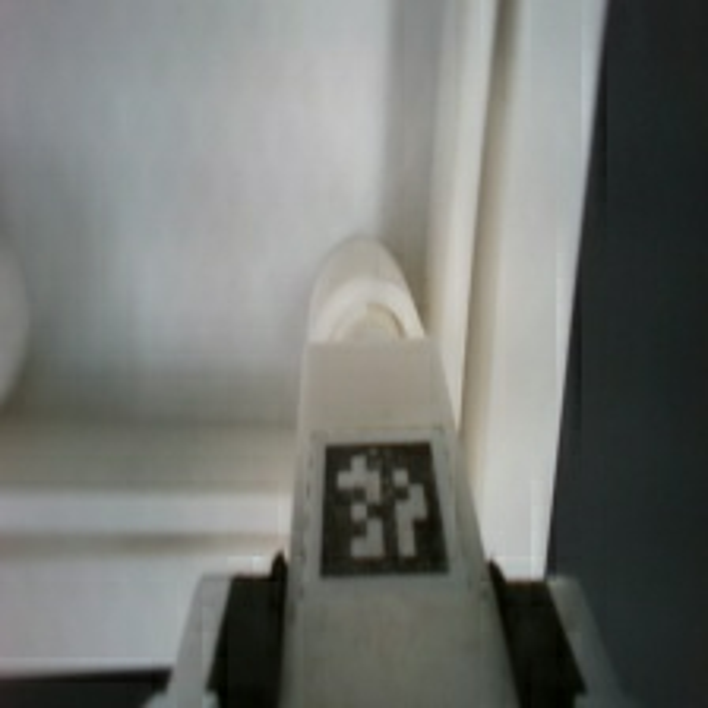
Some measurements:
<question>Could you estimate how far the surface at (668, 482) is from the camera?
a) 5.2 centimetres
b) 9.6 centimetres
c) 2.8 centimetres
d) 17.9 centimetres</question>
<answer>d</answer>
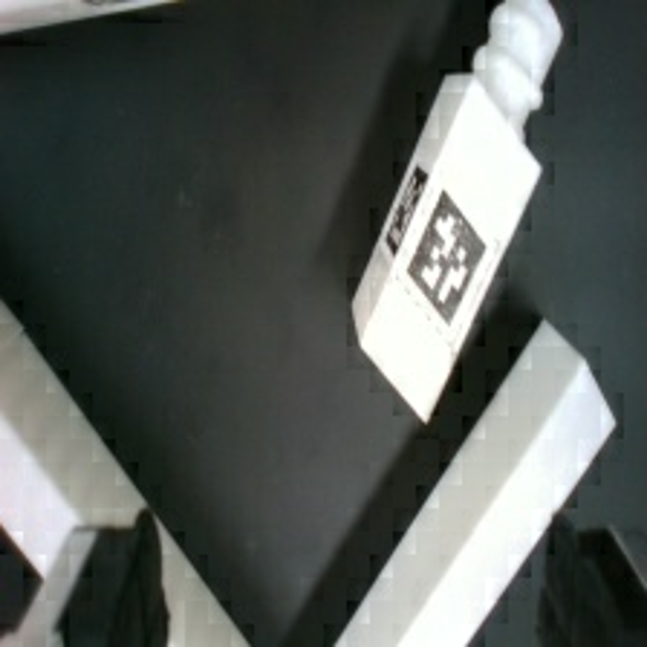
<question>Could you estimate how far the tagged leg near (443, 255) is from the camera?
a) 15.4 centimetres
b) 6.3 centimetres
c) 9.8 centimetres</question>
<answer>a</answer>
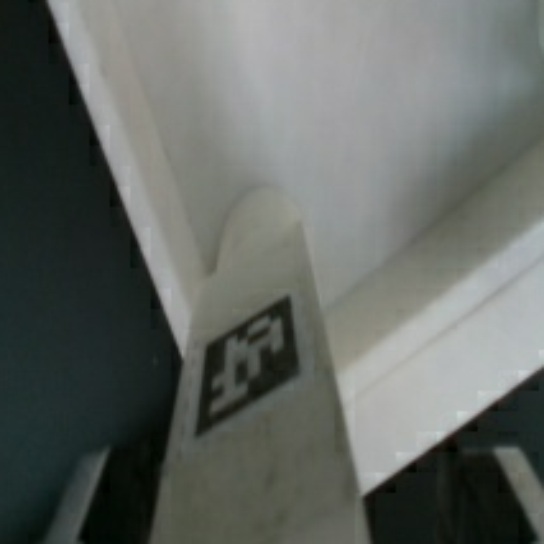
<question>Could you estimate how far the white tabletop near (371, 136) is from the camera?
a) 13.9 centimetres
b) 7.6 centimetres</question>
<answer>a</answer>
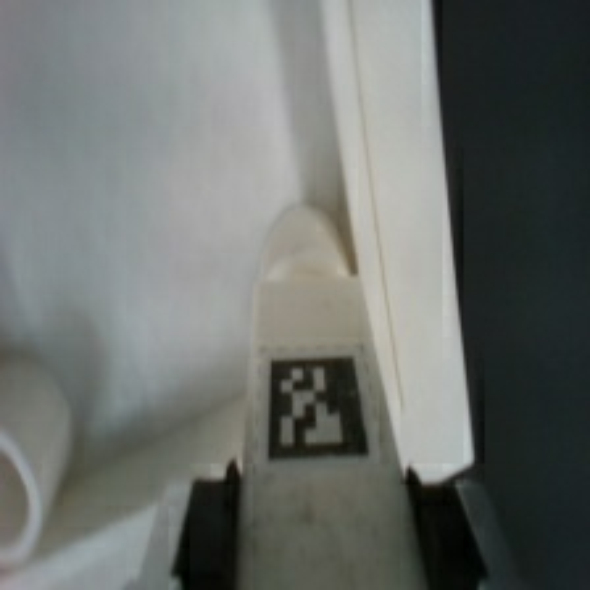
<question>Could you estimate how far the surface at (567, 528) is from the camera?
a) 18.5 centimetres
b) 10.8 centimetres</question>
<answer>a</answer>
